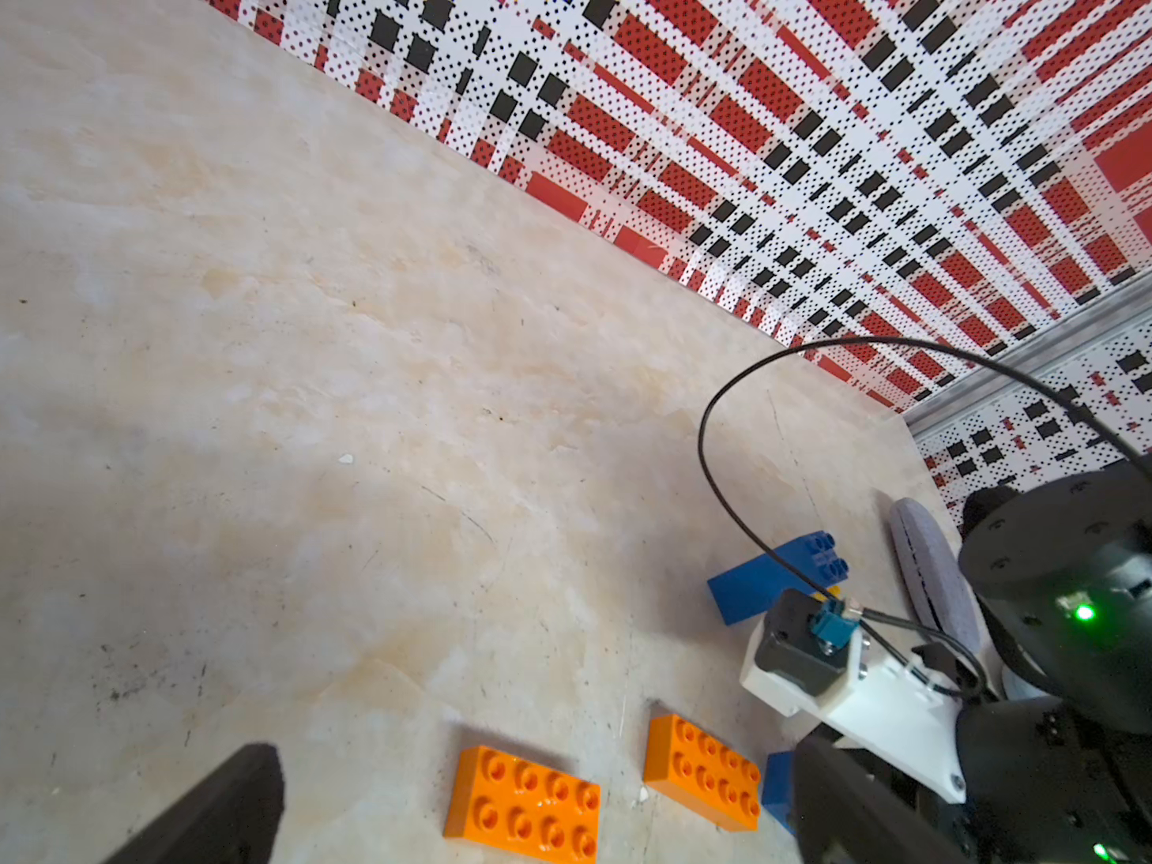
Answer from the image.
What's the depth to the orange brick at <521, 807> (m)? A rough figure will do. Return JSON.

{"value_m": 0.22}

